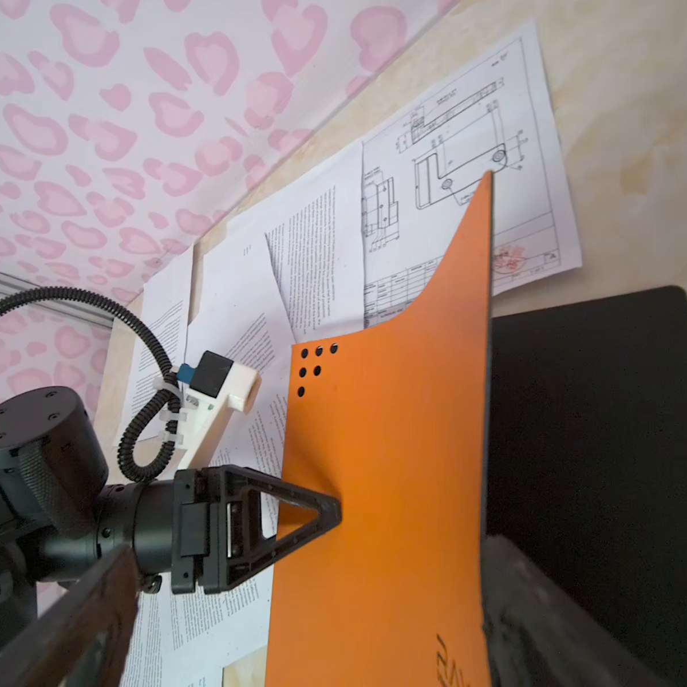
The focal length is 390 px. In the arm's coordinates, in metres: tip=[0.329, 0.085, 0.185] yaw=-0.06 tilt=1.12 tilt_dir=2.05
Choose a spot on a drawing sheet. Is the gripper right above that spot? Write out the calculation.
Drawing sheet: pixel (460, 143)
Going straight down, the gripper lands at: (537, 543)
Error right in the image: about 0.007 m, after correcting for the viewing angle (in raw pixels, the point is left of the landing spot)
Error up in the image: about 0.267 m
Image right, in the arm's axes = (cos(yaw), sin(yaw)) = (cos(-0.06), sin(-0.06)) = (0.998, -0.060)
Image up, in the arm's axes = (-sin(yaw), cos(yaw)) = (0.060, 0.998)
Move = error right * image right + error up * image up = 0.007 * (0.998, -0.060) + 0.267 * (0.060, 0.998) = (0.023, 0.266) m
Target = tip + move = (0.329, 0.085) + (0.023, 0.266) = (0.352, 0.351) m
Length of the move = sqrt(0.023^2 + 0.266^2) = 0.267 m
Lined up (within 0.02 m)? 0.267 >= 0.02, so no
